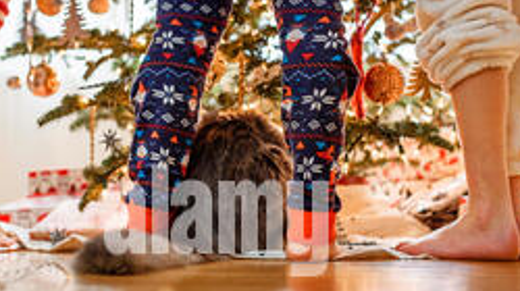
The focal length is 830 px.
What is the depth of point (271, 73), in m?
1.836
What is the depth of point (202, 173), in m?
1.254
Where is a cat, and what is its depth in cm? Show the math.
Location: (209, 167)
Endpoints: (80, 273), (283, 136)
Span in the image = √((283 − 80)² + (273 − 136)²) = 245 px
Physical span ≈ 37.9 cm
Distance from the camera = focal length × physical span ÷ span in the image = 830 × 37.9 ÷ 245 = 128.4 cm
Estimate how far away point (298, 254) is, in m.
1.231
